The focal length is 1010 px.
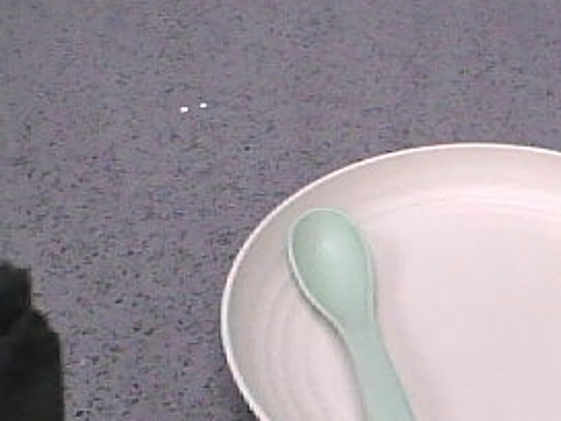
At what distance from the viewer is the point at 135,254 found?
1.653 feet

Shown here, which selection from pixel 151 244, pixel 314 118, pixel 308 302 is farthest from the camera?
pixel 314 118

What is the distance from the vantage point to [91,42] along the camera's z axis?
27.45 inches

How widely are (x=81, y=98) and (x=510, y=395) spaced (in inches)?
13.43

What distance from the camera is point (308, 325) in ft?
1.459

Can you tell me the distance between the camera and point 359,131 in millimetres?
582

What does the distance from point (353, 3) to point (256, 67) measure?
118mm

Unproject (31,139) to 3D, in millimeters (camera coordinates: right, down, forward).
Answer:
(-138, -41, 597)

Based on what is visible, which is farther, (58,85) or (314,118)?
(58,85)

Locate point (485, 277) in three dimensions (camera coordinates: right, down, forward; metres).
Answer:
(0.094, 0.031, 0.463)

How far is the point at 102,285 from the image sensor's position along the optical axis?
487 millimetres

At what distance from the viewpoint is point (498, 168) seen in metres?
0.499

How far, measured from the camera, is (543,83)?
2.016 feet

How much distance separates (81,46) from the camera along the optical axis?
69.2 centimetres

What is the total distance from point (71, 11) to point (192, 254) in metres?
0.308

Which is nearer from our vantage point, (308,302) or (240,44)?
(308,302)

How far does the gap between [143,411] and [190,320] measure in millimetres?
53

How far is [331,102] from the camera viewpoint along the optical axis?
61.1cm

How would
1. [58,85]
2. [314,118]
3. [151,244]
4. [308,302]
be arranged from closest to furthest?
[308,302]
[151,244]
[314,118]
[58,85]

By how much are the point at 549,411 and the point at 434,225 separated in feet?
0.391

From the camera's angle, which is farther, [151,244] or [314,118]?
[314,118]

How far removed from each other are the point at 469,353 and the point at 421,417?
0.134ft

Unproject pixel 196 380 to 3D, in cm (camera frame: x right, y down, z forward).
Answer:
(-3.3, 6.9, 43.4)
